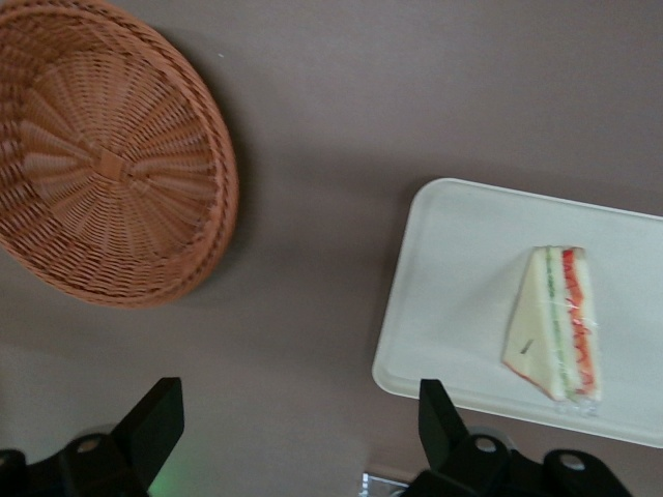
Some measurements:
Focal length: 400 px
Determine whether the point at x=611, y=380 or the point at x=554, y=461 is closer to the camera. the point at x=554, y=461
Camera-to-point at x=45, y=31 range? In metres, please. approx. 0.357 m
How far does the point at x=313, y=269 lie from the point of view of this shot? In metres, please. approx. 0.451 m
